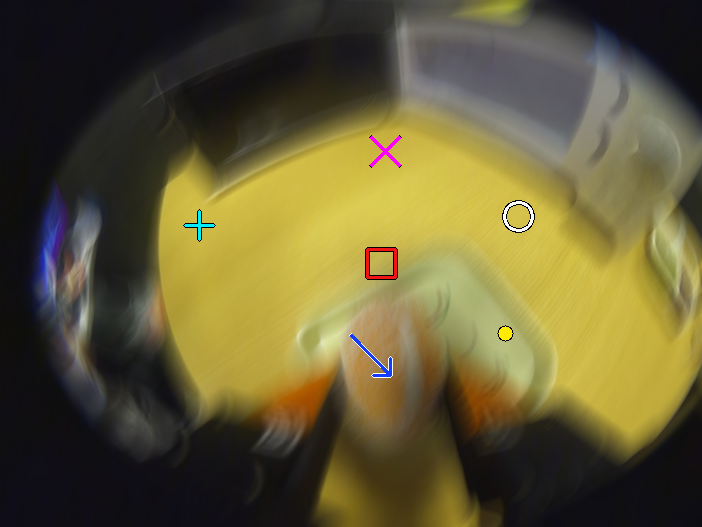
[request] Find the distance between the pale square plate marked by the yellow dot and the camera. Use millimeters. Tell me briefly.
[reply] Roughly 127 millimetres from the viewpoint.
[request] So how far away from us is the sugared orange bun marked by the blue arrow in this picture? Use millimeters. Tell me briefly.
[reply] Roughly 95 millimetres.
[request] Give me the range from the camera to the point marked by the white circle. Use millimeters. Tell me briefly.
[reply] Approximately 171 millimetres.
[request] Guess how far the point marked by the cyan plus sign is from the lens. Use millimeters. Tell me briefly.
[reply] 260 millimetres, roughly.
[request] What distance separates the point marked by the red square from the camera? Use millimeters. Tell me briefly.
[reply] 177 millimetres from the camera.
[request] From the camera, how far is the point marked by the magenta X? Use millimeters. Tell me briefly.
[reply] Somewhere near 249 millimetres.
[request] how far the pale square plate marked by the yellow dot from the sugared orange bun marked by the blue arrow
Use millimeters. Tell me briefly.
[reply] About 93 millimetres apart.
